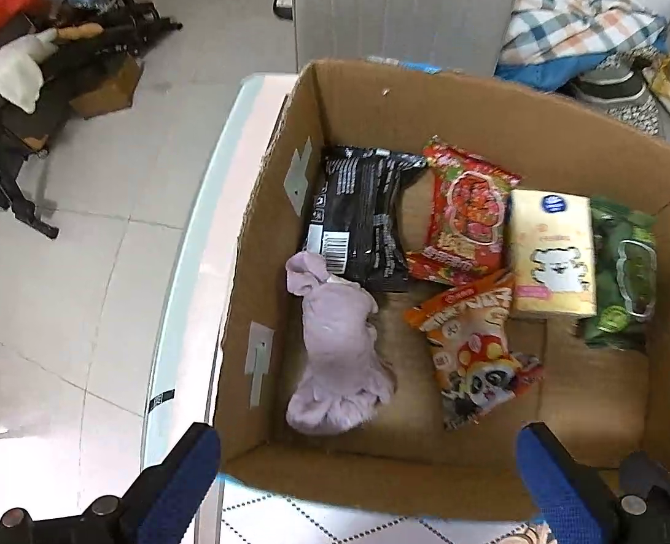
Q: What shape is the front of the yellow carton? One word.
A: Rectangular
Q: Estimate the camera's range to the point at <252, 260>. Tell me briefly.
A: Roughly 0.197 meters from the viewpoint.
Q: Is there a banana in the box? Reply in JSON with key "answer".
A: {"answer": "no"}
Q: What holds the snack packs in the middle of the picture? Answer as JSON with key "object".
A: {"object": "cardboard box"}
